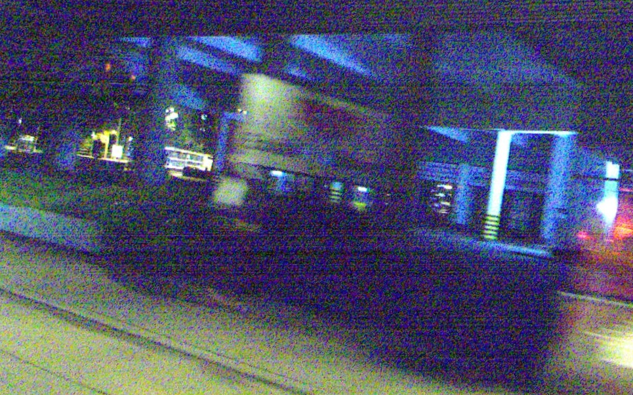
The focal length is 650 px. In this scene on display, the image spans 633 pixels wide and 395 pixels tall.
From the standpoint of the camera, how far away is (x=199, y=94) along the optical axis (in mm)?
38663

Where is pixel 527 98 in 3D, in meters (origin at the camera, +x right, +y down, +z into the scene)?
(8.97, -4.09, 26.64)

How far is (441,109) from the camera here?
97.7 feet

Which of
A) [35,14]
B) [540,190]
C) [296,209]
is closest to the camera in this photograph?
[296,209]

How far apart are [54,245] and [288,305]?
5669 millimetres

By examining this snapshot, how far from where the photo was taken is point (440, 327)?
27.1 ft

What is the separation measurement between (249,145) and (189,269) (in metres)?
2.14

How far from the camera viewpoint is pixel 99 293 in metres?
8.55

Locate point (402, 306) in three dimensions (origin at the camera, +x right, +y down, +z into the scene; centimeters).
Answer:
(127, 154, 940)

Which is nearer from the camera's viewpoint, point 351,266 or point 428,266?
point 351,266

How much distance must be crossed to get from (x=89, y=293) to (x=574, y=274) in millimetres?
12384

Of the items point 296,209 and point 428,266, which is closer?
point 296,209

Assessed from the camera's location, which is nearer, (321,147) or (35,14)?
(321,147)

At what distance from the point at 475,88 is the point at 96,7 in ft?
49.4

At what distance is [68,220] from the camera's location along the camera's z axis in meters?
12.5

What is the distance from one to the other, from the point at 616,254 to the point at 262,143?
49.7 feet

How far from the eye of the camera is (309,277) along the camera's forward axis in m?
10.6

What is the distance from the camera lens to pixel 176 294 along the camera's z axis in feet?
29.1

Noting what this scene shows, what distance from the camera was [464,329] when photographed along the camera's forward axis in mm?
8166

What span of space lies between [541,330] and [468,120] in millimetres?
21335

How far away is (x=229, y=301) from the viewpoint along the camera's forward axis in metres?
8.19

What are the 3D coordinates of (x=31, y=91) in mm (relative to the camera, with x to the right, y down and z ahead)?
(-5992, -2180, 15281)

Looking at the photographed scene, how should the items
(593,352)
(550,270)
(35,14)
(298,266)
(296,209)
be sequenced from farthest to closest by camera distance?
(550,270) > (35,14) > (296,209) > (298,266) > (593,352)
